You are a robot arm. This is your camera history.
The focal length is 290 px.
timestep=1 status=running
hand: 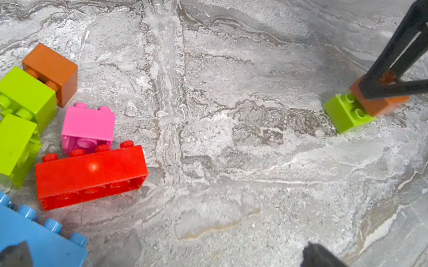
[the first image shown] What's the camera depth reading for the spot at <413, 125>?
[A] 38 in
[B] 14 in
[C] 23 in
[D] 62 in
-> [B]
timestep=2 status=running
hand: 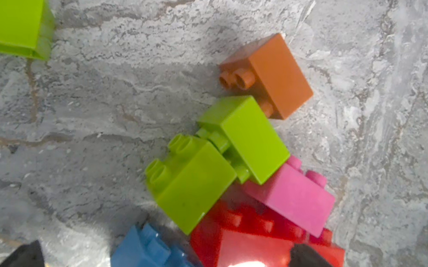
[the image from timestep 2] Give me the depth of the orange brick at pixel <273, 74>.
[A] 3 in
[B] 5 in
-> [B]
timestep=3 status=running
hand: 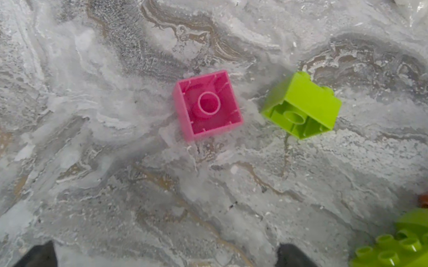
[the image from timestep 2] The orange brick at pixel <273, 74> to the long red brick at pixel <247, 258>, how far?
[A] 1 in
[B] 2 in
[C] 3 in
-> [C]
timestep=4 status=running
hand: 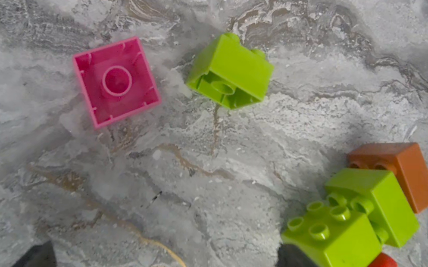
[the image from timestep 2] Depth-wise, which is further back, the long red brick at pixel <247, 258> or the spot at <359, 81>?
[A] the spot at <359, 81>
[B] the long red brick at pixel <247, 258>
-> [A]
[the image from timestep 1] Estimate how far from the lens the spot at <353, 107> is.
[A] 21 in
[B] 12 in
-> [B]
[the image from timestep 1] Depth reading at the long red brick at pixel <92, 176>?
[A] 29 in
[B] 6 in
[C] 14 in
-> [B]
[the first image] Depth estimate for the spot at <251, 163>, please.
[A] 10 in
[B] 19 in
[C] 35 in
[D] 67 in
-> [A]
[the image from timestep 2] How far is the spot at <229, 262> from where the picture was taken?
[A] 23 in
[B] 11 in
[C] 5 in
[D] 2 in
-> [C]
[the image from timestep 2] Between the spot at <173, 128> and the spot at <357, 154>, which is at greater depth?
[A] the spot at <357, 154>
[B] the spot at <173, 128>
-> [A]
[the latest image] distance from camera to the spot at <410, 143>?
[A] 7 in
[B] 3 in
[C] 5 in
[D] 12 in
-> [A]
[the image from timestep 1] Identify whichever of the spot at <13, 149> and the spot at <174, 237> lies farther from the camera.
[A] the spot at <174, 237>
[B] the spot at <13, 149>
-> [A]
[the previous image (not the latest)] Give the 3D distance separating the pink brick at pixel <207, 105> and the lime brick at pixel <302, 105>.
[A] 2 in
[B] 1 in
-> [A]
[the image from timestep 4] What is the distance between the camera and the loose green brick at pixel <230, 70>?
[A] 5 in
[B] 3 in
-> [A]
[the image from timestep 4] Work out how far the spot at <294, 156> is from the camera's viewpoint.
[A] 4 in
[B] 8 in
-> [B]
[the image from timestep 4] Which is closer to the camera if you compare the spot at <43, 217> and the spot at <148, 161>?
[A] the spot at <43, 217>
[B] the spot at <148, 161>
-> [A]
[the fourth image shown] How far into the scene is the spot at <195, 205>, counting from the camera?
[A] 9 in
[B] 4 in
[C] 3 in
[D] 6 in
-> [D]
